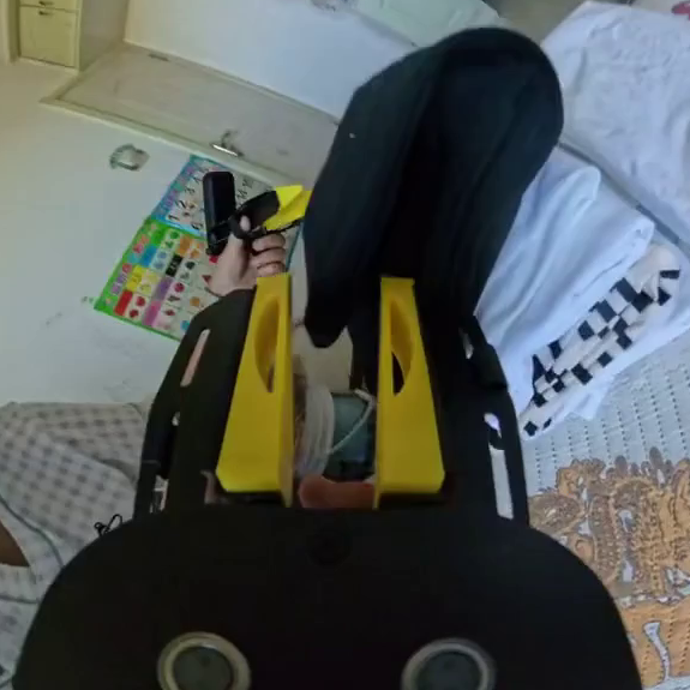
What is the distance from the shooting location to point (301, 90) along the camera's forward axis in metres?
1.875

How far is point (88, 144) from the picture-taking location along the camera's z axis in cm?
118.7

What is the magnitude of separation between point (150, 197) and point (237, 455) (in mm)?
1645

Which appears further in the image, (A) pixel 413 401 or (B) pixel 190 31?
(B) pixel 190 31

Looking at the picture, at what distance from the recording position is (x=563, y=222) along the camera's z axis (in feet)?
0.409

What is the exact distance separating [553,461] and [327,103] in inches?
98.91

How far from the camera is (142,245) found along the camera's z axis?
1.199 metres

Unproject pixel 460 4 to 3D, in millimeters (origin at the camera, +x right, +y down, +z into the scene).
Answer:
(553, -1498, 950)

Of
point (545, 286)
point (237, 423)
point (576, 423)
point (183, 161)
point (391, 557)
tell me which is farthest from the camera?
point (183, 161)

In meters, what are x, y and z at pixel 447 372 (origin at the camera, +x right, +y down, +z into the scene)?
(0.026, 0.007, 0.084)

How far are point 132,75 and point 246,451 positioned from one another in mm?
2596

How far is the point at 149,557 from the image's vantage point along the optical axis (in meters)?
0.046

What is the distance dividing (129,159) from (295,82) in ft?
4.211

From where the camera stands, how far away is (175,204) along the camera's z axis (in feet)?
4.368

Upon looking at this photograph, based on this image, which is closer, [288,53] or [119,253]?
[119,253]

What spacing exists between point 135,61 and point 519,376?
278.8 centimetres

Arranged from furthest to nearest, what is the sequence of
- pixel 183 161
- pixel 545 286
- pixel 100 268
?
pixel 183 161 → pixel 100 268 → pixel 545 286

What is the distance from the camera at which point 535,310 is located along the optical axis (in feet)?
0.468

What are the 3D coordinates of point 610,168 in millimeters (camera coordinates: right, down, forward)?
(151, -90, 135)

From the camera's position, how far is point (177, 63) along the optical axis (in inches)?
64.50

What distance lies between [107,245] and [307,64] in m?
1.702

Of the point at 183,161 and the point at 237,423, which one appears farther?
the point at 183,161

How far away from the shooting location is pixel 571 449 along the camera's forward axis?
17.1 centimetres
